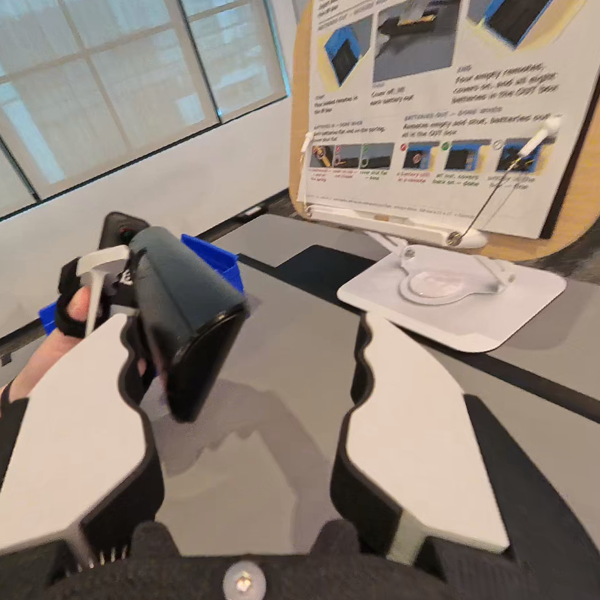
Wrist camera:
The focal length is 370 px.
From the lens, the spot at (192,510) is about 31 cm away.
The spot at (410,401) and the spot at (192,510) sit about 31 cm from each other.
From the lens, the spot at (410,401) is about 9 cm away.
